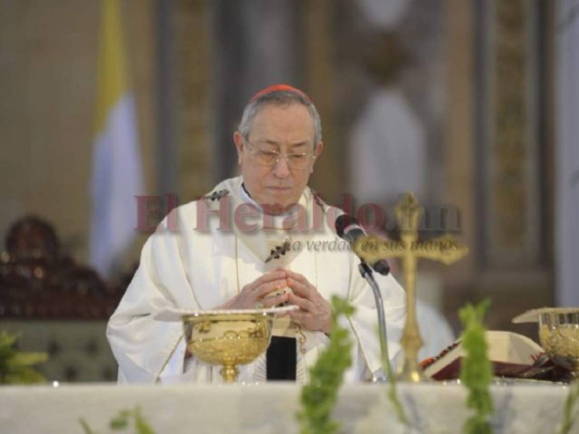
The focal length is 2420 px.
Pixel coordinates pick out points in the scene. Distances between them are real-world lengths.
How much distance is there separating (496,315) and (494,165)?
1.10 metres

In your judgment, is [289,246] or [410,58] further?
[410,58]

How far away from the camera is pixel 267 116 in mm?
7867

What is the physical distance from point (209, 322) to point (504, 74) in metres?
12.1

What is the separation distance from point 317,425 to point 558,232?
36.4 feet

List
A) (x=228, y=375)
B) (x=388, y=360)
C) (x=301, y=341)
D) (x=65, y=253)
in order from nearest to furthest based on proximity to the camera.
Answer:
(x=388, y=360) → (x=228, y=375) → (x=301, y=341) → (x=65, y=253)

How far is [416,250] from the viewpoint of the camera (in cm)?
483

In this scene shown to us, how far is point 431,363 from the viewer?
618cm

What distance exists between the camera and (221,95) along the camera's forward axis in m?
17.0

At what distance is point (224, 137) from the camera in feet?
56.1

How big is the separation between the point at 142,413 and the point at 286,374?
11.0ft

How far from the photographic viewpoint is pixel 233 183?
849 centimetres

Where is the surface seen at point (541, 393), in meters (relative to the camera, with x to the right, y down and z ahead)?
(0.48, 0.33, 4.60)

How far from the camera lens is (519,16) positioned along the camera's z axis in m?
17.5

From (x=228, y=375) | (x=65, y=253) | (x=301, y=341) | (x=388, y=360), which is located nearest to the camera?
(x=388, y=360)

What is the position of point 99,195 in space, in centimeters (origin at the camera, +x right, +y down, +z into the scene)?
(-124, -14, 1577)

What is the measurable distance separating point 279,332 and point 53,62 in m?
9.05

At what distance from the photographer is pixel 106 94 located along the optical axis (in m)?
16.0

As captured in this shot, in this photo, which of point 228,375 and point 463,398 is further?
point 228,375

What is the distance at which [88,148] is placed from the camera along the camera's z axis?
16.5 meters

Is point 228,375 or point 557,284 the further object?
point 557,284

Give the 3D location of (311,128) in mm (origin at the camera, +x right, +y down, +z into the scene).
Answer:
(71, -289, 7898)

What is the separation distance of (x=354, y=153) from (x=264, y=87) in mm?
997
